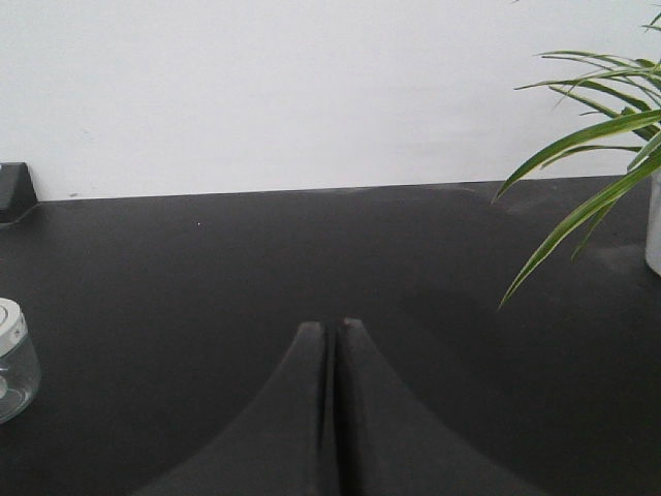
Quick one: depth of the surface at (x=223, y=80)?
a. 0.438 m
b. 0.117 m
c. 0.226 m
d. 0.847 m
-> d. 0.847 m
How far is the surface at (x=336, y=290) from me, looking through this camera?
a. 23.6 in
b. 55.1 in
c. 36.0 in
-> a. 23.6 in
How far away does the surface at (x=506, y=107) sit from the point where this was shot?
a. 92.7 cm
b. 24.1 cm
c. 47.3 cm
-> a. 92.7 cm
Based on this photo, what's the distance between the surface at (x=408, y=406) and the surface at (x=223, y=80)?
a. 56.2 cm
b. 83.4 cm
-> b. 83.4 cm
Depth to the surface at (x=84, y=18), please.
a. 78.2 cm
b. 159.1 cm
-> a. 78.2 cm
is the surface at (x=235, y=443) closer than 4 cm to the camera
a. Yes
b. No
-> b. No
